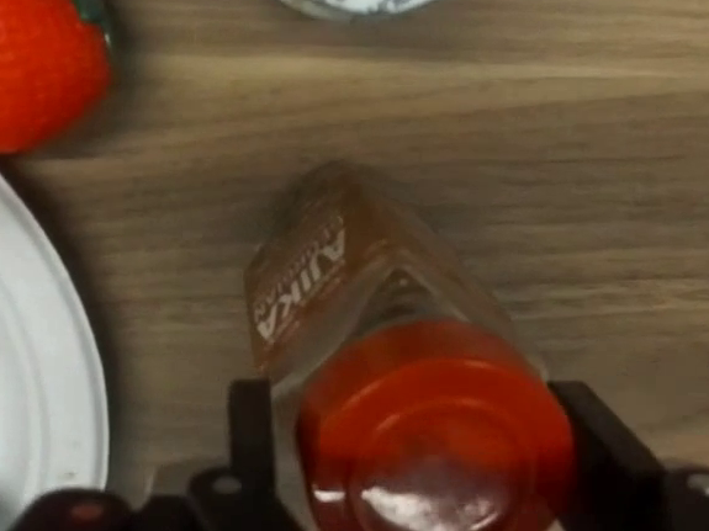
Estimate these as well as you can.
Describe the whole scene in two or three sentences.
A wrist or gripper camera looks down on a wood-grain surface, with a red-capped bottle labelled AJIKA between dark gripper jaws. Part of a white plate is at the left edge, with a bright red-orange object with a bit of green above it. A shiny, silvery round item is cut off at the top edge.
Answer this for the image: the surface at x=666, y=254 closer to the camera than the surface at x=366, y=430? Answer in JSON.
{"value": false}
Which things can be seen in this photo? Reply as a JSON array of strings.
["bottle with a red cap", "white plate", "red-orange object with a green part", "shiny silvery round item", "dark gripper jaws", "wood-grain surface"]
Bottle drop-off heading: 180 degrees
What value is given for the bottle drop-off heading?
180 degrees
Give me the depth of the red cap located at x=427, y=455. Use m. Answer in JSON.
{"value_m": 0.144}
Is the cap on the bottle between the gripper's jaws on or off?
On
